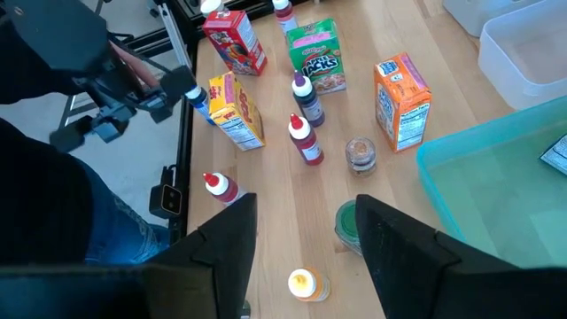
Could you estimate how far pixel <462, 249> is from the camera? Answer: 65mm
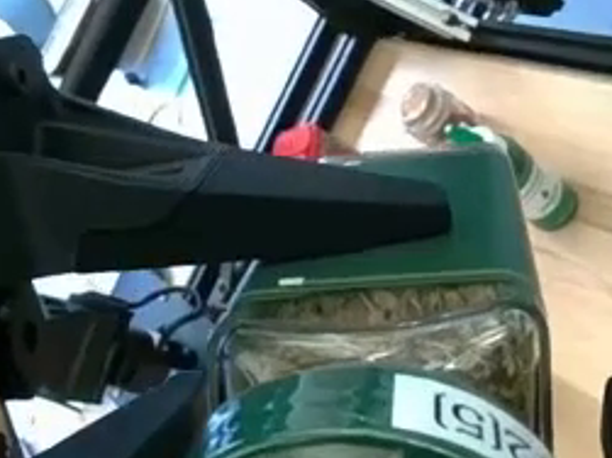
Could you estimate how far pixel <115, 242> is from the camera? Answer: 109mm
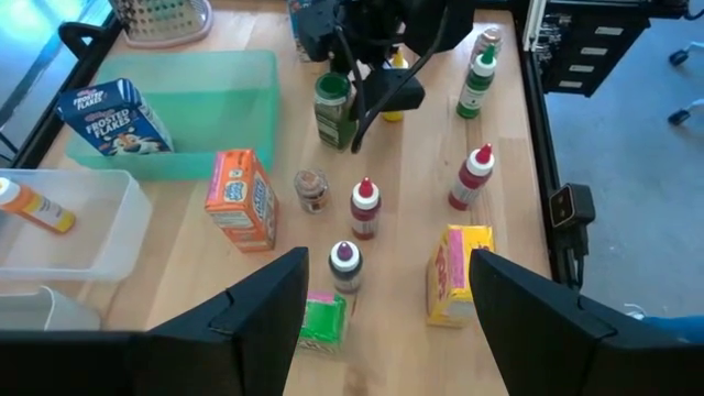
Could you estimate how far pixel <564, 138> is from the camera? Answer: 1525mm
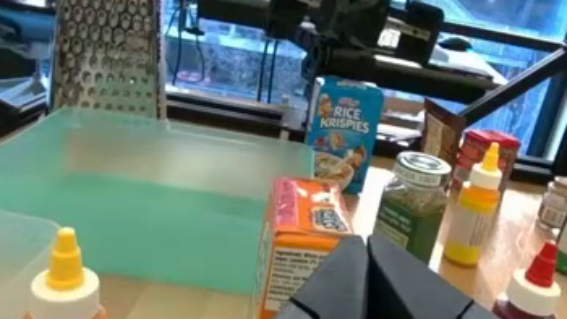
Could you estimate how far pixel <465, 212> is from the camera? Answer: 476mm
